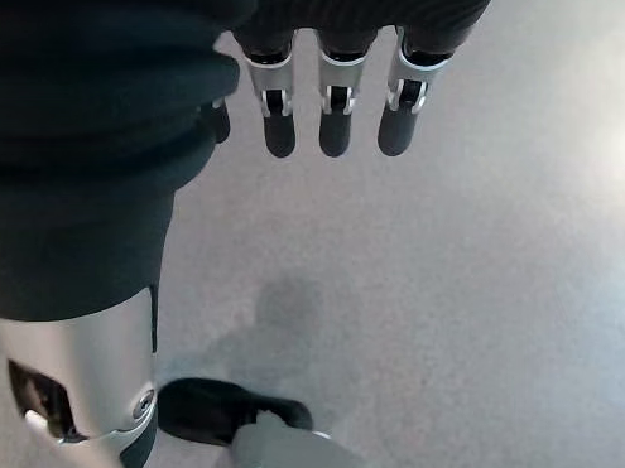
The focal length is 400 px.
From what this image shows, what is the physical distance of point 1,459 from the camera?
1.431 ft

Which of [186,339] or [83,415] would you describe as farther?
[186,339]

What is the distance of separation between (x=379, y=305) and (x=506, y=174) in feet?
1.031

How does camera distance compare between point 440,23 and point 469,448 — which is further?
point 469,448

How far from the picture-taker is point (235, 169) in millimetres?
604

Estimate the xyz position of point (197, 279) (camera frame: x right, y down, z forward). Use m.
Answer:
(-0.159, 0.063, 0.545)

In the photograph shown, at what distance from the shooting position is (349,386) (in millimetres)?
535

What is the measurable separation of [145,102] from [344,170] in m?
0.577

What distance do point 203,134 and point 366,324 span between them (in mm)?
515

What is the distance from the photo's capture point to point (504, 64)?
2.419 ft

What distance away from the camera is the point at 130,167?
0.069 metres

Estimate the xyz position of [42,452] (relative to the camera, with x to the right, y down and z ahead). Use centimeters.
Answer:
(-31.3, 25.3, 44.7)

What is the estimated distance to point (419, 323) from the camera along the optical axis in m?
0.576

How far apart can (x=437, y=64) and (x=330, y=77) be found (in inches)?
1.72

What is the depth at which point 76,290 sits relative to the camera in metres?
0.082

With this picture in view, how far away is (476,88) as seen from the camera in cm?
71.2

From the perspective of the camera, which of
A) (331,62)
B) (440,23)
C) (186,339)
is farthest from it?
(186,339)

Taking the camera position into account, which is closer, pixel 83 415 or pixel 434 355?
pixel 83 415

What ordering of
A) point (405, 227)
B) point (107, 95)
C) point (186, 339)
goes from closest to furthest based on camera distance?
point (107, 95) → point (186, 339) → point (405, 227)

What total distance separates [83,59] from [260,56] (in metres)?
0.097

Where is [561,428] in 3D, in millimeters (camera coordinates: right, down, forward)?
(342, 268, 567)

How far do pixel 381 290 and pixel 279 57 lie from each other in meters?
0.474

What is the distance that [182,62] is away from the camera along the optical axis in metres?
0.065
